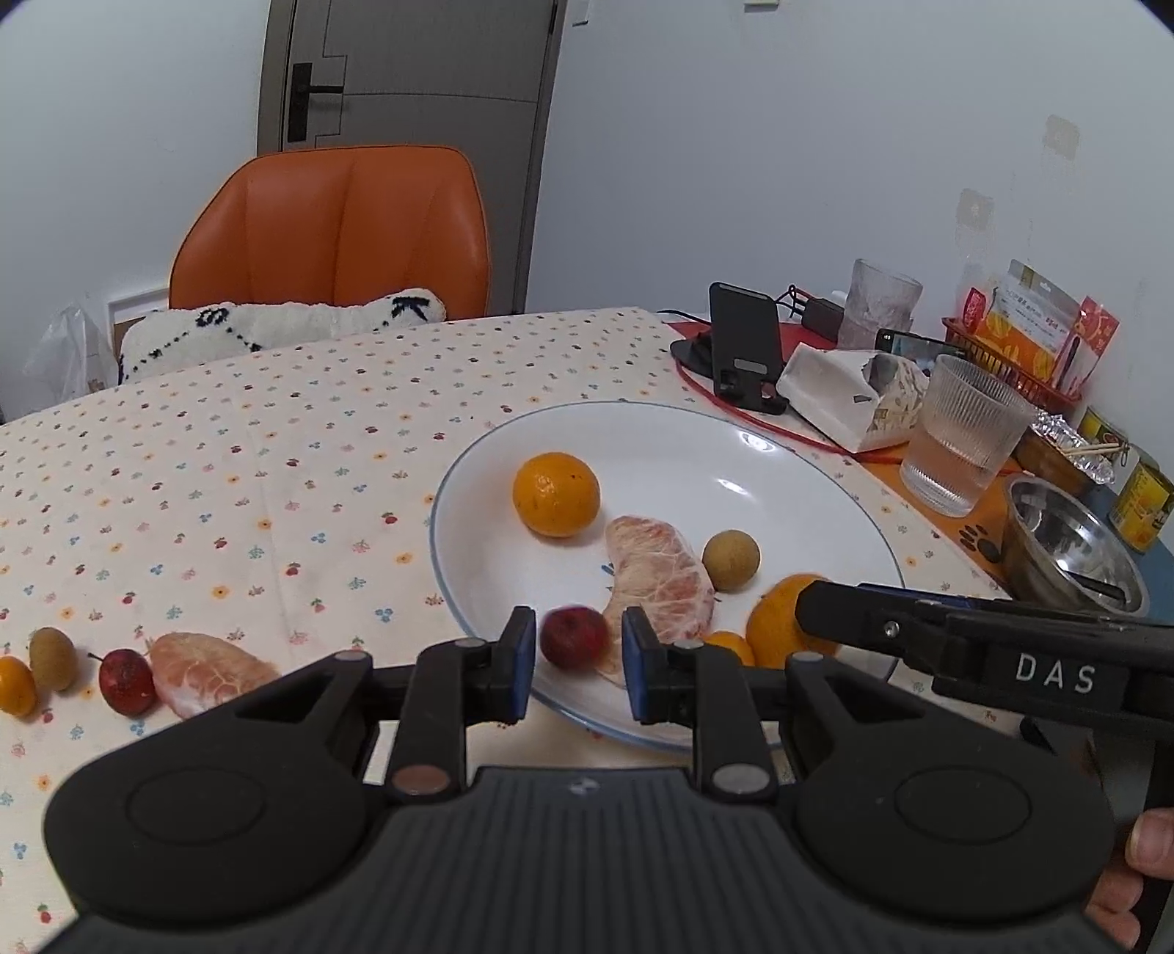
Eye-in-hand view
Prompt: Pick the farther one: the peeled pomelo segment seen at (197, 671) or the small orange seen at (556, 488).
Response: small orange

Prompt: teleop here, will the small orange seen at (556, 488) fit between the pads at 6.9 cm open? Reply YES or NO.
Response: YES

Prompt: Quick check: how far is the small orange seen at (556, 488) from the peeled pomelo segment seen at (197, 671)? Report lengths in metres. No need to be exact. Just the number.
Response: 0.16

